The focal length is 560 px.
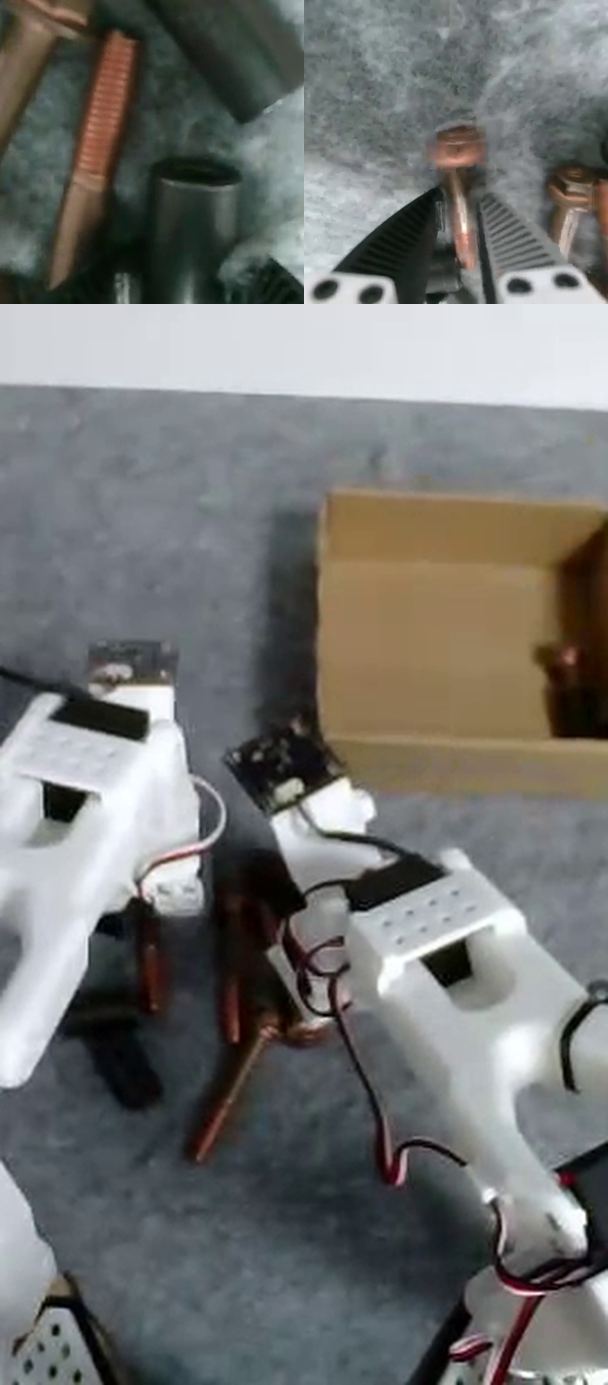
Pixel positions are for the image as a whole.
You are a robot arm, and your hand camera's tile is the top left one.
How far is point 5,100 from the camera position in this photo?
0.114 metres

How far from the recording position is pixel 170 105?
4.58 inches

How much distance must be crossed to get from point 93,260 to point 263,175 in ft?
0.130

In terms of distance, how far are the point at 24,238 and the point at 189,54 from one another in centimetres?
5.4

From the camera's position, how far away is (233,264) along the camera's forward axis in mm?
109

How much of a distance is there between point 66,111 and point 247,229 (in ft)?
0.149

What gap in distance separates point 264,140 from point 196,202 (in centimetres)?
2.3

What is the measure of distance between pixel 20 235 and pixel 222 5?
65mm

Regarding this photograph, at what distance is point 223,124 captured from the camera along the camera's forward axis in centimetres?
11.6

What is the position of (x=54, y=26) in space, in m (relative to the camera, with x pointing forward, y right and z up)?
(0.107, -0.018, 0.023)

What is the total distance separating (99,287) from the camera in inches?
4.09

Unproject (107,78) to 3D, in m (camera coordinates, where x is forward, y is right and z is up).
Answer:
(0.110, -0.009, 0.014)

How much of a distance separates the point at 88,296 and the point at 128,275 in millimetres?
14

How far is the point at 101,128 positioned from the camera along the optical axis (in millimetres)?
113

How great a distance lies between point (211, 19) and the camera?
0.336ft

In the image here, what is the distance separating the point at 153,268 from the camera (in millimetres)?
108

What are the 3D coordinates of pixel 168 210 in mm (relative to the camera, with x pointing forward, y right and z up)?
(104, 3, -11)

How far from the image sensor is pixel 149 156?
119 millimetres
